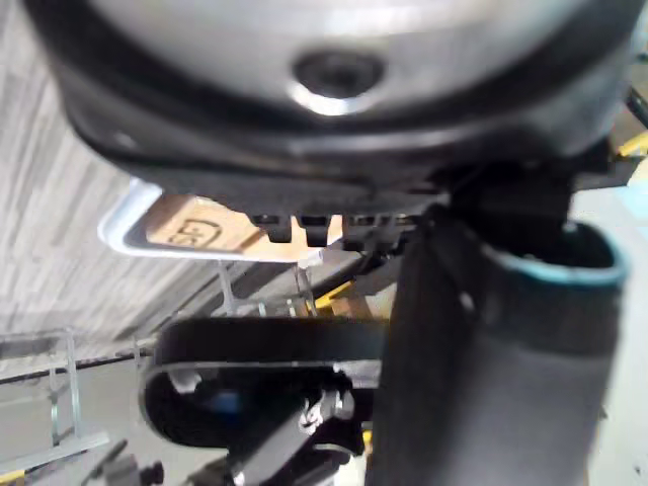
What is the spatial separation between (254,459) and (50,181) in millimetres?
1262

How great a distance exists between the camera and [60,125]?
82.1 centimetres

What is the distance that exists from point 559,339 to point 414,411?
26 mm

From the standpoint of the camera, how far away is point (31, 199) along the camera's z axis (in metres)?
1.032

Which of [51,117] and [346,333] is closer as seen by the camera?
[346,333]

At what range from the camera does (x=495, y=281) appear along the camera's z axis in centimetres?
4.1

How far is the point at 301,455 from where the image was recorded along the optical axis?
0.223 metres

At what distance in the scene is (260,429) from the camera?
0.684ft

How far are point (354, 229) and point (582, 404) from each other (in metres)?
0.087

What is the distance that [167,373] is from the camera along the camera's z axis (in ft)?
0.610

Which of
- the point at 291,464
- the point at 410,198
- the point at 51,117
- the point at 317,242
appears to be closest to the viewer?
the point at 410,198

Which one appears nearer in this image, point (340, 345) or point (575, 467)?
point (575, 467)

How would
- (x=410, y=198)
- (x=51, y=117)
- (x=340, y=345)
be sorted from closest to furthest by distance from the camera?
(x=410, y=198) < (x=340, y=345) < (x=51, y=117)

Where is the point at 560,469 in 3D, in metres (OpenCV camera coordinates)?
(0.034, 0.032, 0.045)

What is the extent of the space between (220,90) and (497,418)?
62 mm

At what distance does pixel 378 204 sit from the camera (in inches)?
2.87

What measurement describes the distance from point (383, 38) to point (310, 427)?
0.754 feet

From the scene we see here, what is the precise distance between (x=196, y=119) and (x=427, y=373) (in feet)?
0.176

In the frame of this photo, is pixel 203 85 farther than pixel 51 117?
No

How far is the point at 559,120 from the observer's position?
44 mm

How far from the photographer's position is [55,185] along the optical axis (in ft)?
3.339

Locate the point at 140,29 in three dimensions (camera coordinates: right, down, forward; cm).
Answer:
(-2.5, -3.0, 3.8)

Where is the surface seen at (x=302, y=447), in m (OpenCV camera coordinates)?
(-0.026, 0.137, 0.221)
